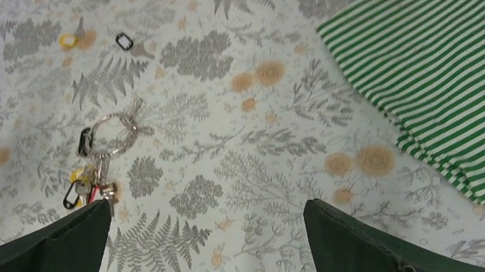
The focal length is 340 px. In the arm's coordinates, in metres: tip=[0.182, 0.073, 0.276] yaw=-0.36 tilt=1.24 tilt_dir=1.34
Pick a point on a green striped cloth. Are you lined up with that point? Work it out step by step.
Green striped cloth: at (407, 44)
Going straight down, the gripper lands at: (296, 251)
Offset right in the image ≈ 0.152 m
Offset up in the image ≈ 0.233 m
Image right, in the arm's axes = (cos(yaw), sin(yaw)) = (cos(-0.36), sin(-0.36)) = (0.936, -0.352)
Image up, in the arm's axes = (-sin(yaw), cos(yaw)) = (0.352, 0.936)
Move = offset right * image right + offset up * image up = 0.152 * (0.936, -0.352) + 0.233 * (0.352, 0.936) = (0.224, 0.165) m
Goal = tip + move = (0.182, 0.073) + (0.224, 0.165) = (0.406, 0.238) m
Length of the move = sqrt(0.224^2 + 0.165^2) = 0.278 m
Lined up (within 0.02 m)? 0.278 >= 0.02, so no
